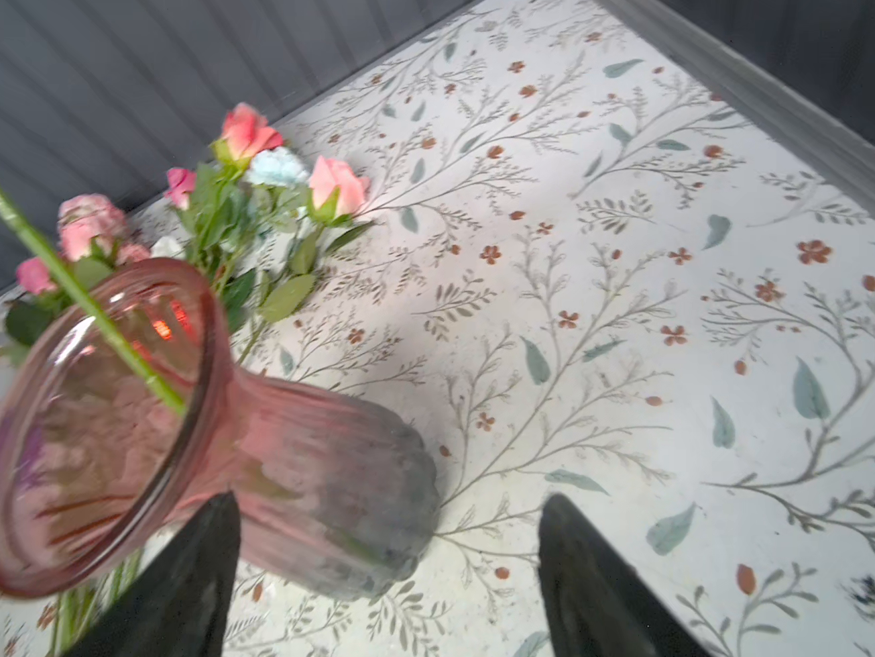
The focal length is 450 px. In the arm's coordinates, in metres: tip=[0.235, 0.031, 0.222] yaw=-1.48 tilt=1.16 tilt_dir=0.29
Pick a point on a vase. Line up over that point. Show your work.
Vase: pixel (96, 466)
Spot straight below the gripper: (540, 585)
Offset right in the picture ≈ -0.126 m
Offset up in the picture ≈ 0.028 m
Picture right, in the arm's axes = (cos(yaw), sin(yaw)) = (cos(-1.48), sin(-1.48)) = (0.091, -0.996)
Picture up, in the arm's axes = (-sin(yaw), cos(yaw)) = (0.996, 0.091)
Move = offset right * picture right + offset up * picture up = -0.126 * (0.091, -0.996) + 0.028 * (0.996, 0.091) = (0.016, 0.128) m
Goal = tip + move = (0.235, 0.031) + (0.016, 0.128) = (0.251, 0.159) m
Length of the move = sqrt(0.016^2 + 0.128^2) = 0.129 m
Lined up before moving (within 0.02 m)? 0.129 >= 0.02, so no
